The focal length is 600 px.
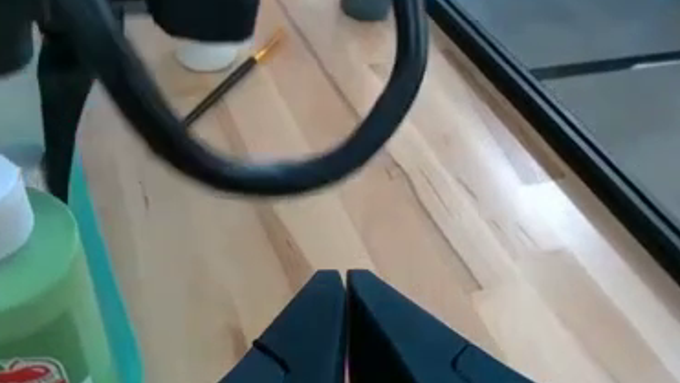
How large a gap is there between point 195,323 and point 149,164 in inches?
5.06

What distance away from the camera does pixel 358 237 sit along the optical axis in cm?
37.6

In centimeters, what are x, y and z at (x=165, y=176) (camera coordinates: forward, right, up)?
(38.7, -11.5, 1.0)

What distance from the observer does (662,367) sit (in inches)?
13.54

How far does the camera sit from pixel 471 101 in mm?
499

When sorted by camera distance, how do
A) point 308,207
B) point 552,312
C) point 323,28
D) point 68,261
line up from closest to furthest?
1. point 68,261
2. point 552,312
3. point 308,207
4. point 323,28

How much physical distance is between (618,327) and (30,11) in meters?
0.35

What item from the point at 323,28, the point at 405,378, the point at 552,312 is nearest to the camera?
the point at 405,378

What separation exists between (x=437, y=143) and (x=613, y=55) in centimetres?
221.1

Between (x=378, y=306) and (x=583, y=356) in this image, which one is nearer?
(x=378, y=306)

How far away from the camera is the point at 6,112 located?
372 mm

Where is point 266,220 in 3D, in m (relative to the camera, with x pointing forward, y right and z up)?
(0.373, -0.047, -0.018)

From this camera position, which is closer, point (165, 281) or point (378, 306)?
point (378, 306)

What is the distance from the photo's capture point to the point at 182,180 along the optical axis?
386 mm

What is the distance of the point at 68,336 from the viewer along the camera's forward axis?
0.18m

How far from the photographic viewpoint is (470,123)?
18.83 inches

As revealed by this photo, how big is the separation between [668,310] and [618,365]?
0.06 m

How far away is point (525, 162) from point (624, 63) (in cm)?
217.5

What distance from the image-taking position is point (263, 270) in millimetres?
346

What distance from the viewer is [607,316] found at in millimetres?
364

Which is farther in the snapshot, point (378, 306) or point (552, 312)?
point (552, 312)

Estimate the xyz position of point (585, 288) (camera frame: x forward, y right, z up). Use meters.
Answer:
(0.377, 0.150, -0.060)

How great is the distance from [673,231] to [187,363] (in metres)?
0.32
